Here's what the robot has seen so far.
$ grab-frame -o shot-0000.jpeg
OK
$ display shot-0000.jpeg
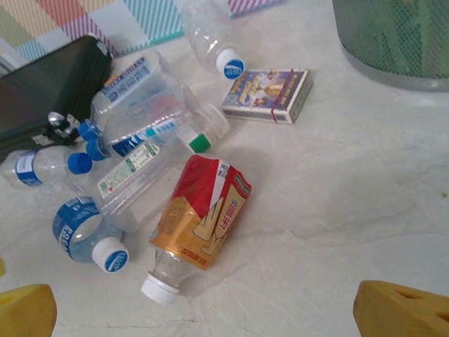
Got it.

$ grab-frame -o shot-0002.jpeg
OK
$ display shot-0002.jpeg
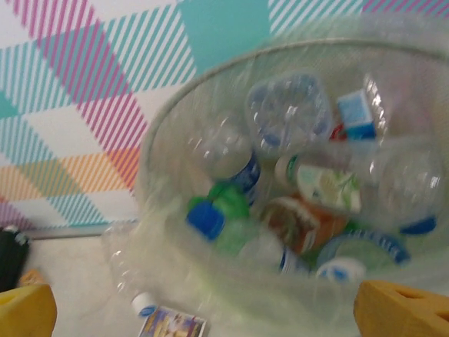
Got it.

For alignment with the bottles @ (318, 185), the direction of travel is right.
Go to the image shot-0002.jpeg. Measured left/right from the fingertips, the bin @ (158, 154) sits 3.6cm to the left.
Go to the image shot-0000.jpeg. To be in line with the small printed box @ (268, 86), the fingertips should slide 7.3cm to the right.
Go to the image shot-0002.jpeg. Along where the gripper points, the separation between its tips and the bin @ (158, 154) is 17.1cm.
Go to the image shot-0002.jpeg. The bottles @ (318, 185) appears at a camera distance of 24.9cm.
